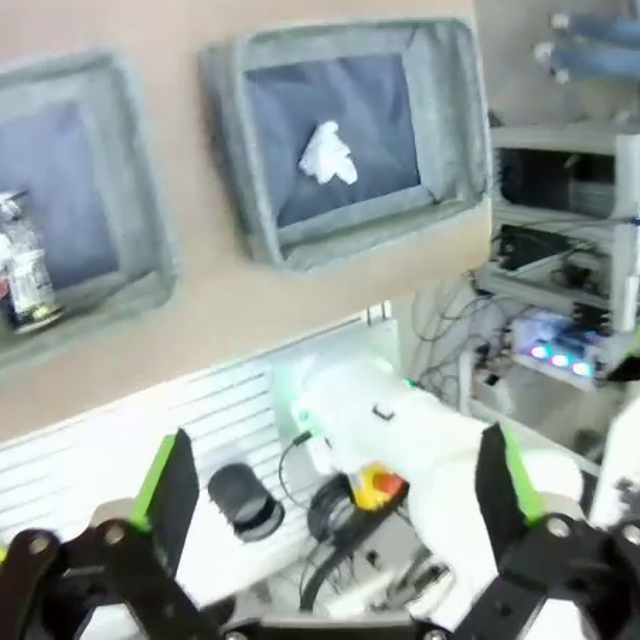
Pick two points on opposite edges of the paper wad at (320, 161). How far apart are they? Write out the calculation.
Physical span: about 5.6 cm
Edges: (302, 171), (349, 147)
Span in pixels = sqrt((349 - 302)^2 + (171 - 147)^2) = 53 px
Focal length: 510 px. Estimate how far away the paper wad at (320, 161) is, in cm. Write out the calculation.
Depth = focal length * physical span / span in pixels = 510 * 5.6 / 53 = 53.9 cm
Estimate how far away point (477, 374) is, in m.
2.190
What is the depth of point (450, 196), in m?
0.605
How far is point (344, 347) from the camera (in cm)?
78.4
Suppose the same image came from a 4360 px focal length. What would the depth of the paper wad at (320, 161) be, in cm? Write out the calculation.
Depth = focal length * physical span / span in pixels = 4360 * 5.6 / 53 = 460.7 cm
